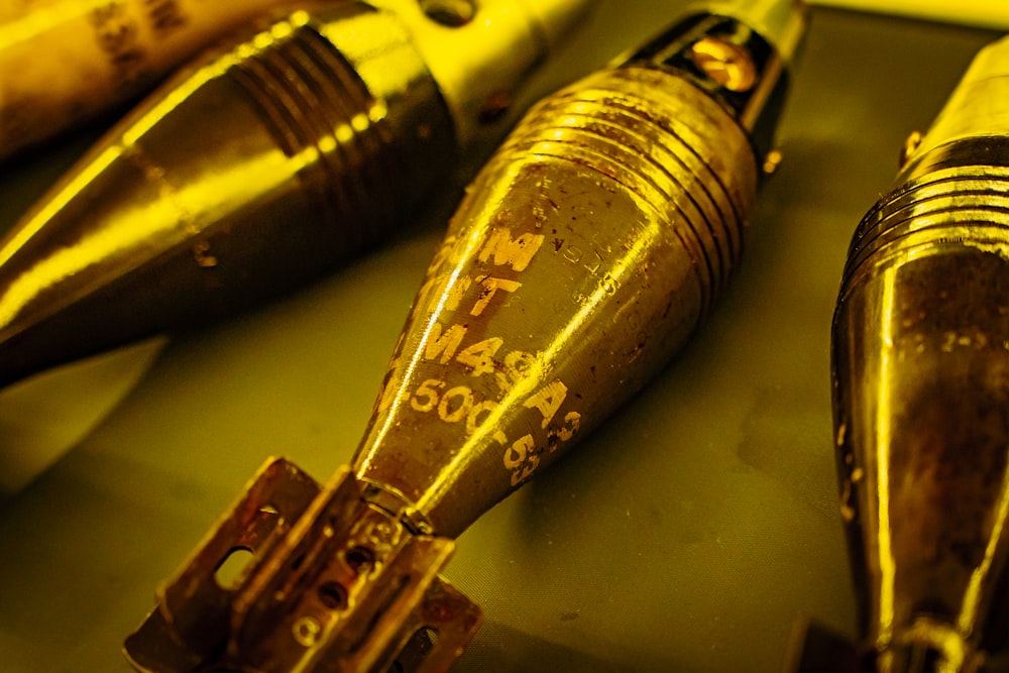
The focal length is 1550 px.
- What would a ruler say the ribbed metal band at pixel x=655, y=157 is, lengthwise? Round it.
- 0.06 m
